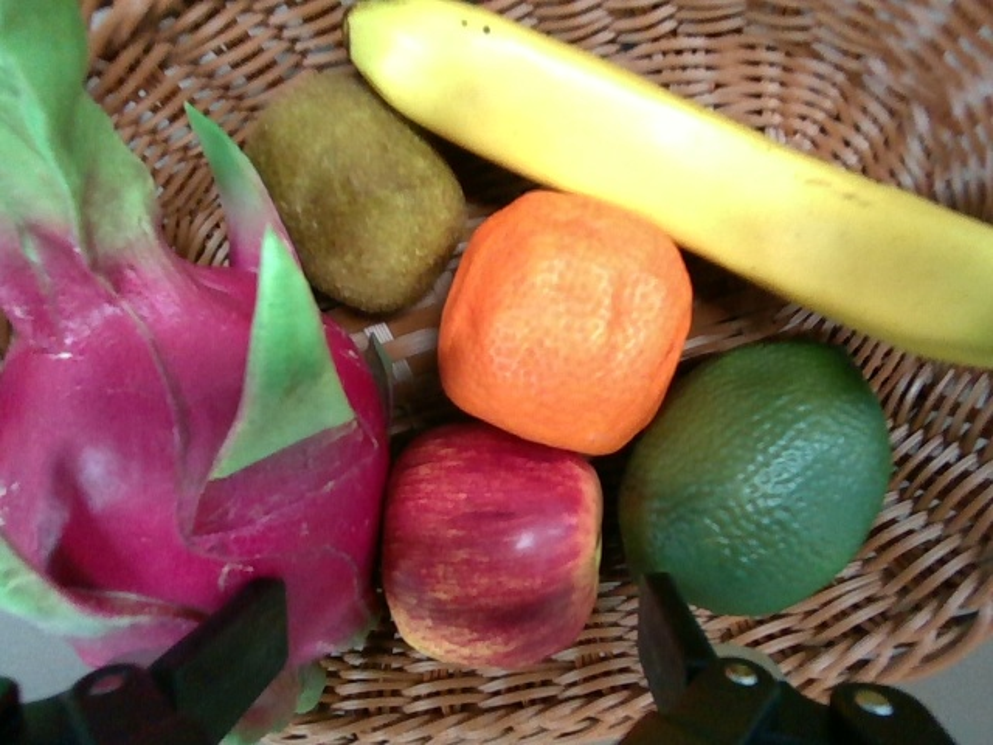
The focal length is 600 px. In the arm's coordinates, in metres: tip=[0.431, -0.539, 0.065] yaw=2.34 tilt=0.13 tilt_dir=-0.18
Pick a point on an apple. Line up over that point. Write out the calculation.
Apple: pixel (494, 512)
Going straight down, the gripper lands at: (463, 606)
Offset right in the picture ~ 0.009 m
Offset up in the picture ~ 0.028 m
Picture right, in the arm's axes = (cos(yaw), sin(yaw)) = (cos(2.34), sin(2.34)) = (-0.696, 0.718)
Picture up, in the arm's axes = (-sin(yaw), cos(yaw)) = (-0.718, -0.696)
Move = offset right * picture right + offset up * picture up = 0.009 * (-0.696, 0.718) + 0.028 * (-0.718, -0.696) = (-0.026, -0.013) m
Goal = tip + move = (0.431, -0.539) + (-0.026, -0.013) = (0.405, -0.552) m
Distance to move = sqrt((-0.026)**2 + (-0.013)**2) = 0.029 m
Lined up before the move (within 0.02 m)? 0.029 >= 0.02, so no
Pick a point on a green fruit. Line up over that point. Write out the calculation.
Green fruit: pixel (370, 202)
Going straight down, the gripper lands at: (463, 606)
Offset right in the picture ~ -0.026 m
Offset up in the picture ~ 0.110 m
Picture right, in the arm's axes = (cos(yaw), sin(yaw)) = (cos(2.34), sin(2.34)) = (-0.696, 0.718)
Picture up, in the arm's axes = (-sin(yaw), cos(yaw)) = (-0.718, -0.696)
Move = offset right * picture right + offset up * picture up = -0.026 * (-0.696, 0.718) + 0.110 * (-0.718, -0.696) = (-0.061, -0.095) m
Goal = tip + move = (0.431, -0.539) + (-0.061, -0.095) = (0.370, -0.634) m
Distance to move = sqrt((-0.061)**2 + (-0.095)**2) = 0.113 m
Lined up before the move (within 0.02 m)? 0.113 >= 0.02, so no
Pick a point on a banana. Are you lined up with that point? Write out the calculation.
Banana: pixel (888, 263)
Going straight down, the gripper lands at: (463, 606)
Offset right in the picture ~ 0.105 m
Offset up in the picture ~ 0.090 m
Picture right, in the arm's axes = (cos(yaw), sin(yaw)) = (cos(2.34), sin(2.34)) = (-0.696, 0.718)
Picture up, in the arm's axes = (-sin(yaw), cos(yaw)) = (-0.718, -0.696)
Move = offset right * picture right + offset up * picture up = 0.105 * (-0.696, 0.718) + 0.090 * (-0.718, -0.696) = (-0.138, 0.013) m
Goal = tip + move = (0.431, -0.539) + (-0.138, 0.013) = (0.293, -0.526) m
Distance to move = sqrt((-0.138)**2 + 0.013**2) = 0.139 m
Lined up (within 0.02 m)? 0.139 >= 0.02, so no
